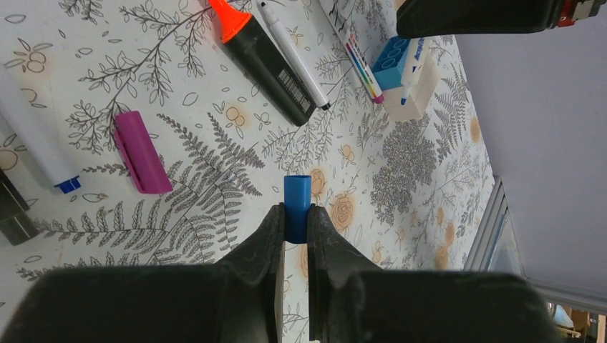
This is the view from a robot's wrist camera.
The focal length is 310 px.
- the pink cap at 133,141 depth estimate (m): 0.14
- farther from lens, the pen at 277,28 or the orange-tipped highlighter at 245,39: pen
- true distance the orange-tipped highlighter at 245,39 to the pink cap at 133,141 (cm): 8
